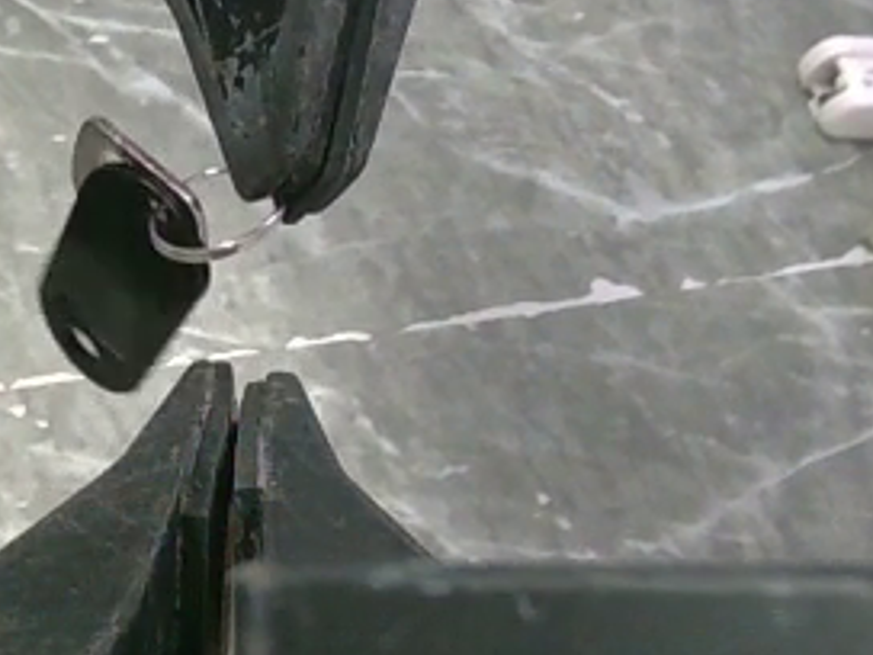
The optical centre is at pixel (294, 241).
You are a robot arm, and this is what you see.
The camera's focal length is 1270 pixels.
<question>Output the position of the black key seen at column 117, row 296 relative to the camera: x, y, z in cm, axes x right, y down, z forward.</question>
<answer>[-2.4, 0.8, 17.3]</answer>
